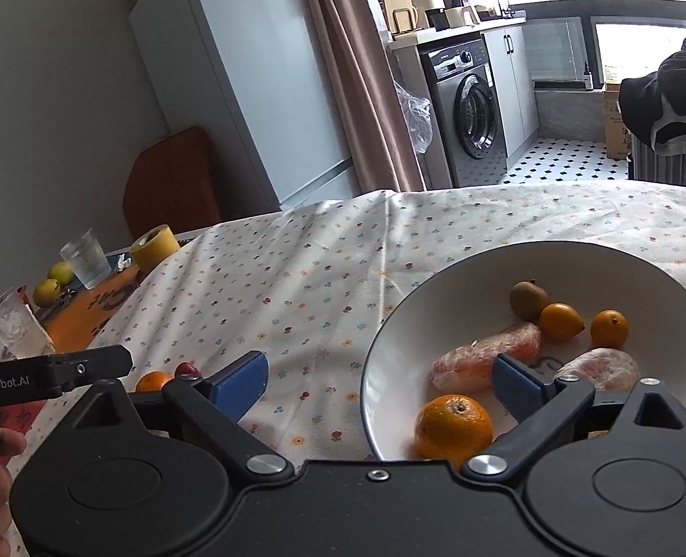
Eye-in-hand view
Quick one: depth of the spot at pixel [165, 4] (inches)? 32.2 inches
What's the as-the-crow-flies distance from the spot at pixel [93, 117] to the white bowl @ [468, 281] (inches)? 55.2 inches
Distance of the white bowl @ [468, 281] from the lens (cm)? 25.4 centimetres
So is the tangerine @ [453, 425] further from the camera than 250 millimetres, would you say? No
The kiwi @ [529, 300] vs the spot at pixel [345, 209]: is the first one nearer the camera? Yes
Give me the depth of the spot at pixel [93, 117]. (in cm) 104.6 centimetres
